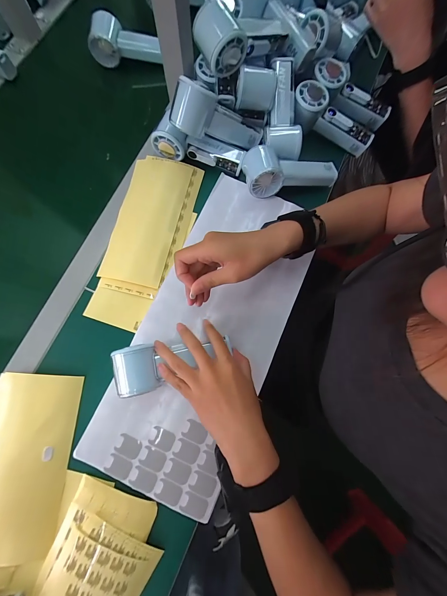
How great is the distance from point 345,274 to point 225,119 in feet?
1.117

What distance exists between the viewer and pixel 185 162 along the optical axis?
1.445ft

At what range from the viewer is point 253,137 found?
0.431 metres

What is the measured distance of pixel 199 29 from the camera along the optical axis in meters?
0.351

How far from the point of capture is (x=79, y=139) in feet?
2.433

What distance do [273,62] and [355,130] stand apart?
17.6 centimetres

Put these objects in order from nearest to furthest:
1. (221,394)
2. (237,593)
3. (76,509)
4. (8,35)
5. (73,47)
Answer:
(221,394) < (76,509) < (237,593) < (8,35) < (73,47)

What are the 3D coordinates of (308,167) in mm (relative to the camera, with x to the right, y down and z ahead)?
(141, -219, 428)

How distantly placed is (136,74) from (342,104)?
0.406 m

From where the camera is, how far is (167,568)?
324 mm

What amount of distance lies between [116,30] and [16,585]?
0.840m

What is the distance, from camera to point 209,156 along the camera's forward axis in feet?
1.419

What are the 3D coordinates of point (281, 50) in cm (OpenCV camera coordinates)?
(9.2, -39.5, 40.9)

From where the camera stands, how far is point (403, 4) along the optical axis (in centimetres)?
41.1

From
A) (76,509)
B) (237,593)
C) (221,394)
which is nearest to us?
(221,394)

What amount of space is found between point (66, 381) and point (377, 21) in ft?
2.469

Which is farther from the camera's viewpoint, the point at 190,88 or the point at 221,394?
the point at 190,88

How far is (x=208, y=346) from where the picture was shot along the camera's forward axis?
0.344 metres

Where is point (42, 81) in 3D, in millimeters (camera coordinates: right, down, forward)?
(-412, -494, 585)

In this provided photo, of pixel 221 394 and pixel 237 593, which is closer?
pixel 221 394

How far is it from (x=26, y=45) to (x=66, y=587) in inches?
34.17

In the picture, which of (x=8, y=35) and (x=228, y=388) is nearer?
(x=228, y=388)

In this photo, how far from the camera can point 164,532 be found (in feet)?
1.099
